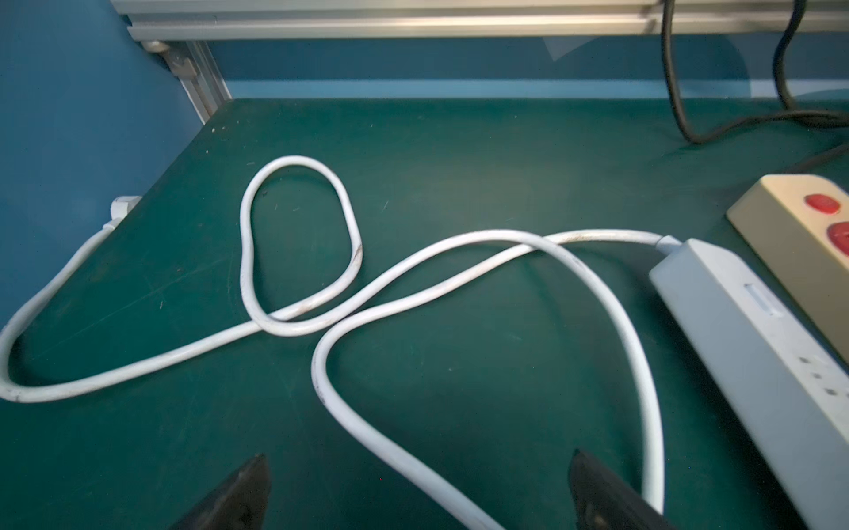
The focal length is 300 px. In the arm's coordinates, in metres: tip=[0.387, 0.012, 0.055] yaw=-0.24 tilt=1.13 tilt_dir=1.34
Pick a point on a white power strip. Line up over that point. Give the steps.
White power strip: at (758, 348)
Spot straight below the gripper: (421, 476)
Gap right in the picture ≈ 0.137 m
Gap up in the picture ≈ 0.037 m
Picture right, in the arm's axes = (cos(yaw), sin(yaw)) = (cos(-0.24), sin(-0.24)) = (0.971, -0.238)
Picture up, in the arm's axes = (-sin(yaw), cos(yaw)) = (0.238, 0.971)
Move = gap right × picture right + gap up × picture up = 0.137 × (0.971, -0.238) + 0.037 × (0.238, 0.971) = (0.142, 0.003) m
New position = tip + move = (0.387, 0.012) + (0.142, 0.003) = (0.529, 0.015) m
Distance to move = √(0.142² + 0.003²) = 0.142 m
Lined up already (within 0.02 m)? 0.142 ≥ 0.02, so no
